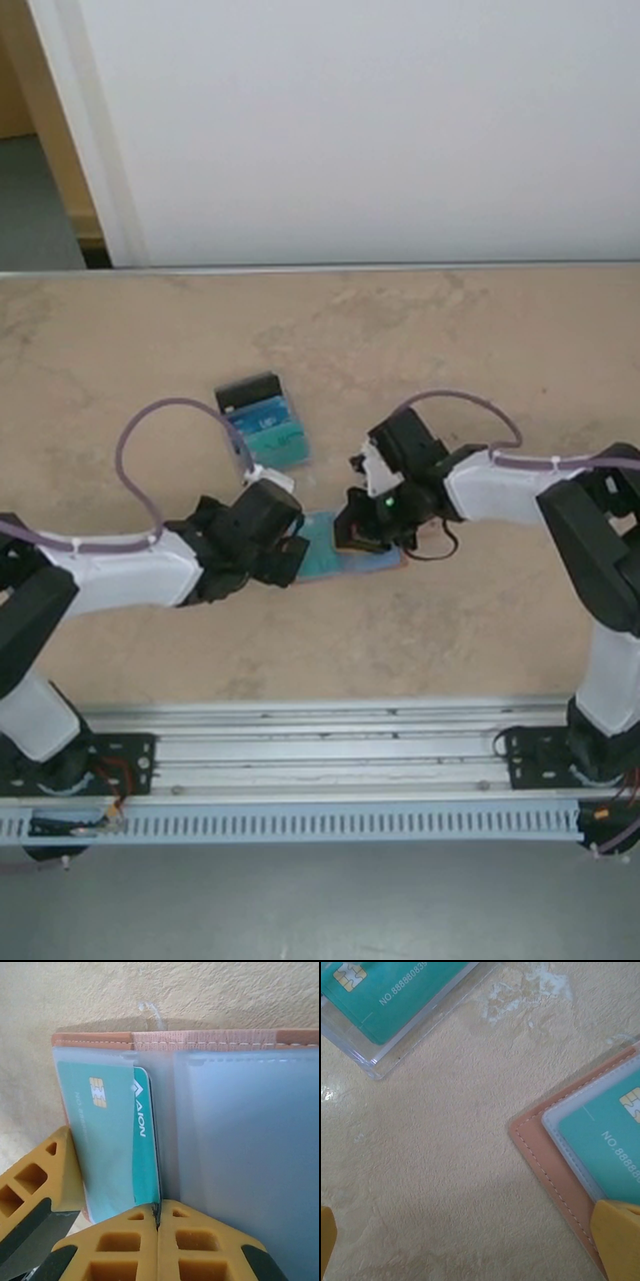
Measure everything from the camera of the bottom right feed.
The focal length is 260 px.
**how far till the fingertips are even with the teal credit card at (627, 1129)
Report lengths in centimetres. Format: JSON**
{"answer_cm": 1.3}

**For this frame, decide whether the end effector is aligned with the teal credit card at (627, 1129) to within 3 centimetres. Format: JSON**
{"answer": false}

